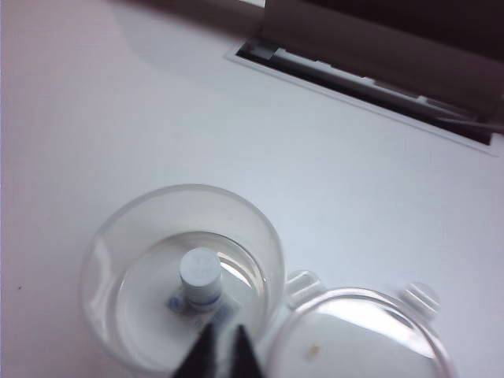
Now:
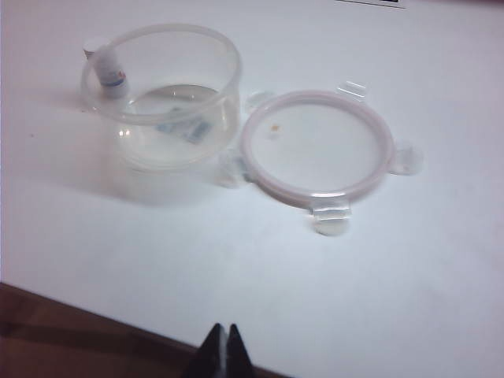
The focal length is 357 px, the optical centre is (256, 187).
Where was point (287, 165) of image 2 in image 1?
out of view
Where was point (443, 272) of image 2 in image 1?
out of view
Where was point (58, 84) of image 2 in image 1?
[65, 203]
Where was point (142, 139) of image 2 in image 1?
[146, 327]
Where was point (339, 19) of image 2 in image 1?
[413, 160]
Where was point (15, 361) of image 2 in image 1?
out of view
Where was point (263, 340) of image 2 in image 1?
out of view
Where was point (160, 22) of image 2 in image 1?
[199, 123]
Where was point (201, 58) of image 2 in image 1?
[238, 221]
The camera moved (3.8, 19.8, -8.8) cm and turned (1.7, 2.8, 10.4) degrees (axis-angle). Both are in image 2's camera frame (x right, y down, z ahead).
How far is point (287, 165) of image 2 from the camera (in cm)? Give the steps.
In image 1: out of view, so can't triangulate
Depth: about 36.3 cm
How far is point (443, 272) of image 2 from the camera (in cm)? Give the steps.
In image 1: out of view, so can't triangulate
Depth: about 29.2 cm
